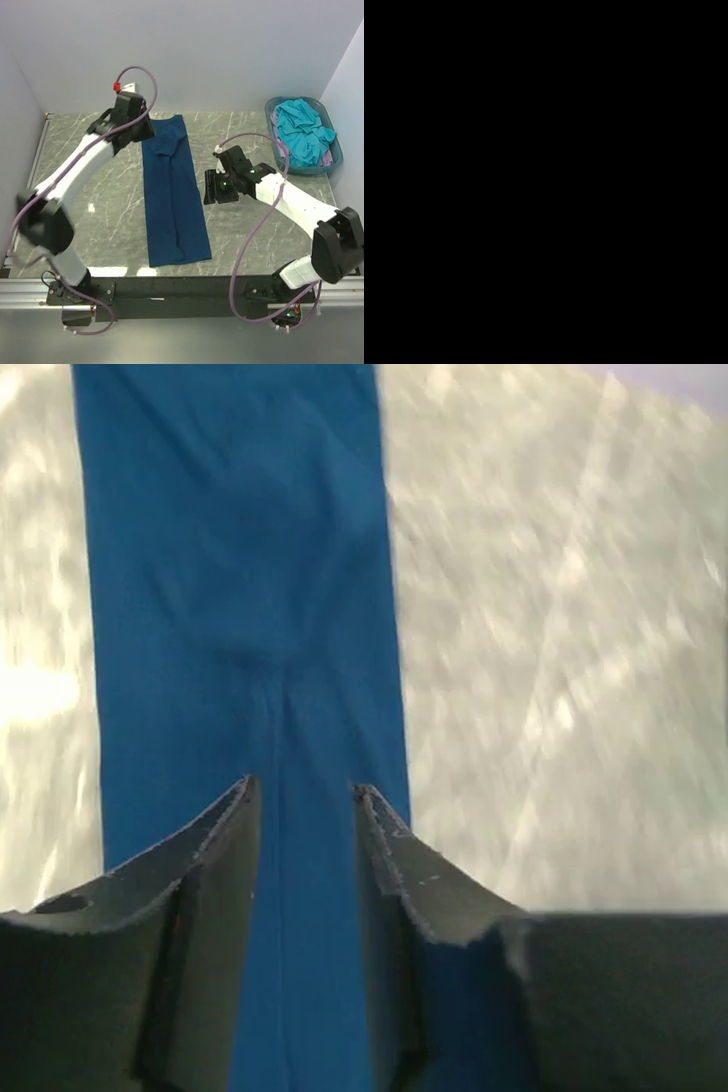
Relative to the jaws, the side-to-side position of the navy t-shirt at <240, 581> is 1.9 inches left.
Only counting the approach direction, the navy t-shirt at <240, 581> is forward of the fingertip plane by 8.1 inches.
